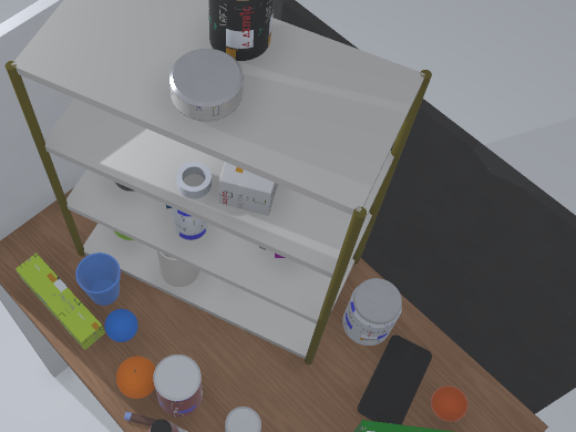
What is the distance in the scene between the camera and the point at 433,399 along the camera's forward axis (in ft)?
3.98

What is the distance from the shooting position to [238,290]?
51.25 inches

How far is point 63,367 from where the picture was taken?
6.398 ft

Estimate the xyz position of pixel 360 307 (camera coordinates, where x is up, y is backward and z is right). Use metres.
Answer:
(-0.147, -1.198, 0.115)

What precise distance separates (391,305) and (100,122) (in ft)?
1.77

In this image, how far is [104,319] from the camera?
4.159 ft

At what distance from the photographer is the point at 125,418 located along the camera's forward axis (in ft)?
3.86

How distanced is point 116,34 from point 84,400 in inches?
51.06

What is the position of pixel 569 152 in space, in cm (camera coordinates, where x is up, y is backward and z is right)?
(20.1, -245.1, 88.8)

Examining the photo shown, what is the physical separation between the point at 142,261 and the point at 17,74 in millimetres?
507

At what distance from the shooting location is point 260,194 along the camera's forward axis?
3.111 ft

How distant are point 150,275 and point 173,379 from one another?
0.24m

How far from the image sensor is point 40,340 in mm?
1732

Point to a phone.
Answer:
[394, 381]

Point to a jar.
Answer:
(372, 311)

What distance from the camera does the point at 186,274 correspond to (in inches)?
49.43
